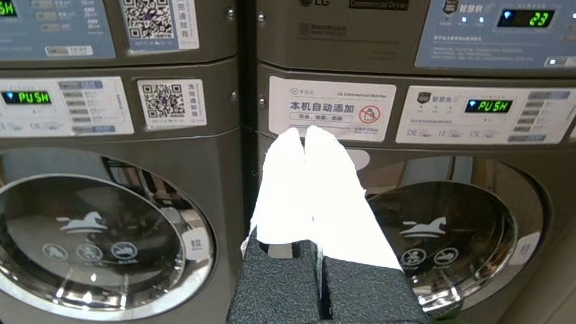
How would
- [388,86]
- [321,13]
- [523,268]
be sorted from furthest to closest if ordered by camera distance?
[523,268] → [388,86] → [321,13]

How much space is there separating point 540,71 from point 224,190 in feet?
1.807

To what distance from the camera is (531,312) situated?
1.014 meters

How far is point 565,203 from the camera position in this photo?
0.760 metres

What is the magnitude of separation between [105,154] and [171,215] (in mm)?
187

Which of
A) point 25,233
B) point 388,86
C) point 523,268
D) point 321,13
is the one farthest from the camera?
point 523,268

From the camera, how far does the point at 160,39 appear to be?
526 mm

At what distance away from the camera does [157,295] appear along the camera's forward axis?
0.906 meters

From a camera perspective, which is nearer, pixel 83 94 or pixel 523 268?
pixel 83 94

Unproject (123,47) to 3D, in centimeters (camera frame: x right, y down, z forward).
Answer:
(-23.3, -16.2, 52.5)

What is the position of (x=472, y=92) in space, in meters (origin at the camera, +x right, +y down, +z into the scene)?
(0.272, -0.103, 0.565)

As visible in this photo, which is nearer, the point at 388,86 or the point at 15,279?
the point at 388,86

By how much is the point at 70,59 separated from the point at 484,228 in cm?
82.2

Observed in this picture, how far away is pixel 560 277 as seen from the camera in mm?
930

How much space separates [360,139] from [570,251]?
634 mm

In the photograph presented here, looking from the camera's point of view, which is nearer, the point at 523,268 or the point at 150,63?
the point at 150,63

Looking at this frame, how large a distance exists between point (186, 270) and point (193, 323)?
0.758ft

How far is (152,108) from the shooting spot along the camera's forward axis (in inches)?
23.41

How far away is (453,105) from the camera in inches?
22.80

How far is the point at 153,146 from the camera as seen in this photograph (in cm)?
64.0

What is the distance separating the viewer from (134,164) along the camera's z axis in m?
0.659

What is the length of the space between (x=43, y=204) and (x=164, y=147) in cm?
29.5

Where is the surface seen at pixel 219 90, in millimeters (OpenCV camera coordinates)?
(-109, -114, 597)
